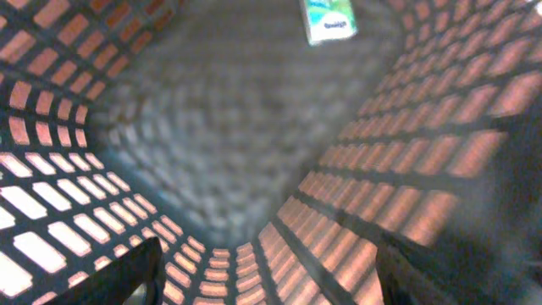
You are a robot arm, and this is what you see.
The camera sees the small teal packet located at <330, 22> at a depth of 33.2 cm.
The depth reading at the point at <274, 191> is 31.2 cm.
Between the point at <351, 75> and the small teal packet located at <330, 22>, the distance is 6.9 cm.
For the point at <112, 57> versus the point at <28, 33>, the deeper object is the point at <112, 57>.
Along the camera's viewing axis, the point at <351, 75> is 33.2 cm out.
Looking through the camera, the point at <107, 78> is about 29.6 cm away.
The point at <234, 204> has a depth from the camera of 30.8 cm.
